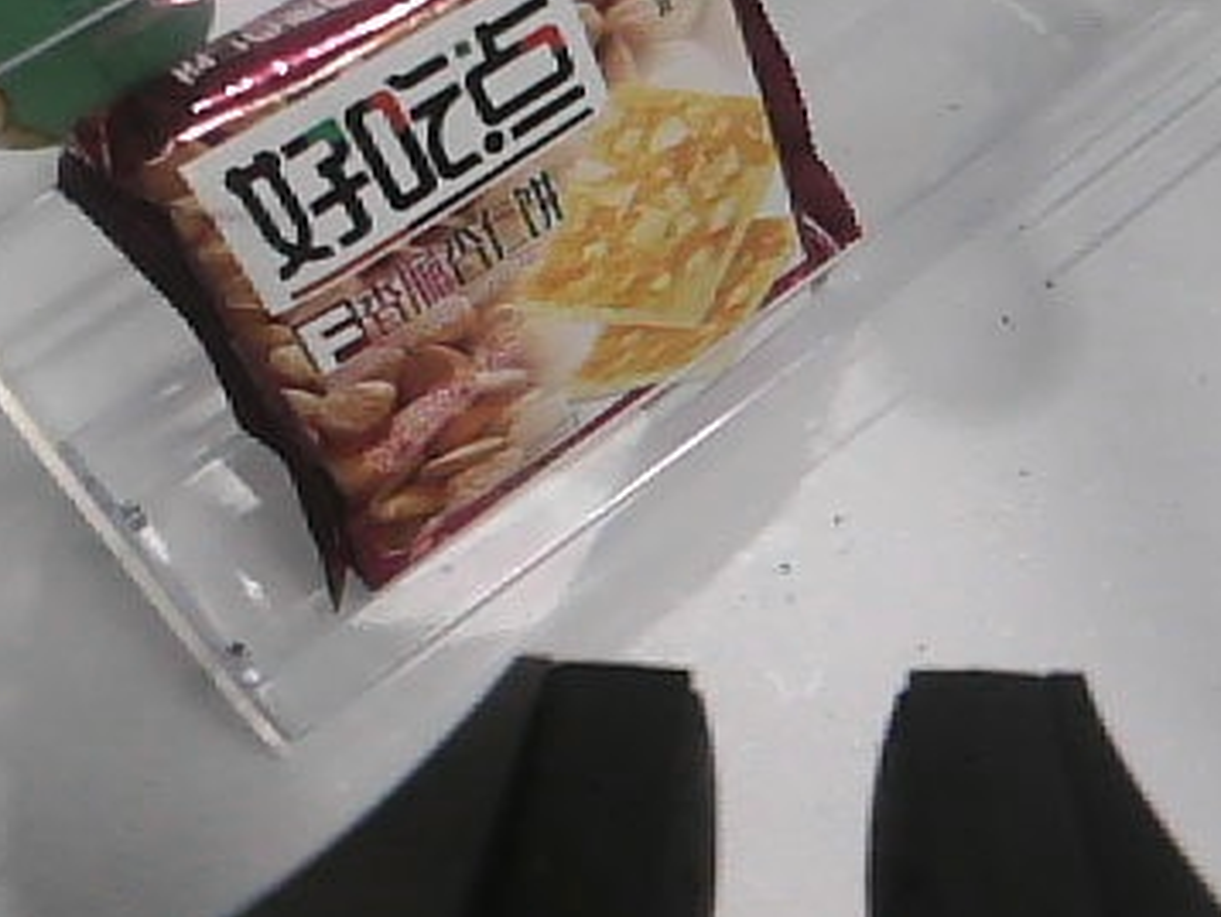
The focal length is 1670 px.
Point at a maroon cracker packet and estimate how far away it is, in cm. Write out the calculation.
Location: (470, 196)
Opposite edges: (216, 364), (760, 3)
Size in pixels = √((760 - 216)² + (364 - 3)²) = 653 px
Actual size ≈ 13.3 cm
Distance = focal length × actual size / size in pixels = 1670 × 13.3 / 653 = 34.0 cm
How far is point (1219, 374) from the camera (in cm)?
41.0
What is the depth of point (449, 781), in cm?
9.9
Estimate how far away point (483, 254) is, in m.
0.334
